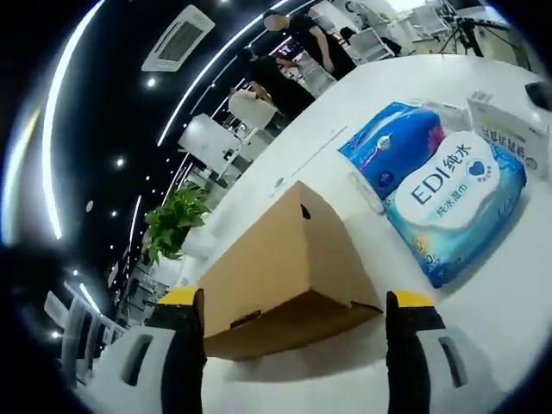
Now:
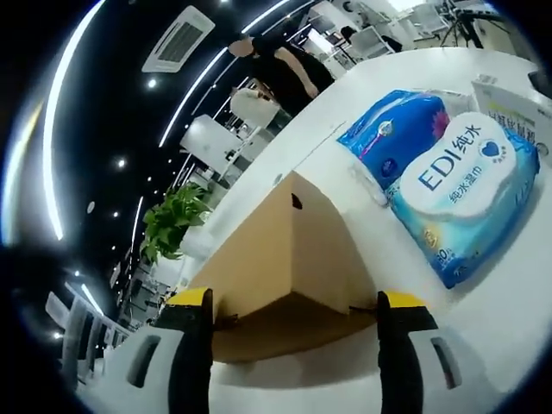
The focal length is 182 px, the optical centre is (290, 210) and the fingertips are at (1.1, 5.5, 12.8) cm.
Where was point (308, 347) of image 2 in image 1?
[311, 342]
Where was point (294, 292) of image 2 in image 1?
[312, 290]
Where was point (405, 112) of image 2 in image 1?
[403, 127]
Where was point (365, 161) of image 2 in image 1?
[364, 173]
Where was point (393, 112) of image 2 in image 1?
[392, 126]
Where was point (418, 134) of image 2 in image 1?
[414, 148]
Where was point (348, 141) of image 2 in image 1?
[349, 153]
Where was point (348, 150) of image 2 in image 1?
[349, 161]
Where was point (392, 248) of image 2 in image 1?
[388, 253]
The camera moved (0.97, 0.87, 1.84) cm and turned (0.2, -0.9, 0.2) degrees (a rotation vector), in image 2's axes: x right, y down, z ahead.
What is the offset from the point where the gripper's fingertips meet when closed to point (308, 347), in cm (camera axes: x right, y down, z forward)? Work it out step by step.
In image 1: (311, 342)
Lens distortion: too large to triangulate
Estimated depth ≈ 13.9 cm
Right of the camera ≈ 1.8 cm
Down from the camera ≈ 13.2 cm
Offset = (right, down, depth) − fingertips = (1.8, 13.2, 13.9) − (1.1, 5.5, 12.8) = (0.7, 7.7, 1.1) cm
Would the fingertips close on that exact spot? no
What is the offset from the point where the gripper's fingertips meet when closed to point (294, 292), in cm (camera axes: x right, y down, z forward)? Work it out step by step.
In image 1: (312, 290)
Lens distortion: too large to triangulate
Estimated depth ≈ 6.7 cm
Right of the camera ≈ 0.2 cm
Down from the camera ≈ 3.2 cm
Offset = (right, down, depth) − fingertips = (0.2, 3.2, 6.7) − (1.1, 5.5, 12.8) = (-0.9, -2.3, -6.1) cm
Would the fingertips close on that exact spot? no
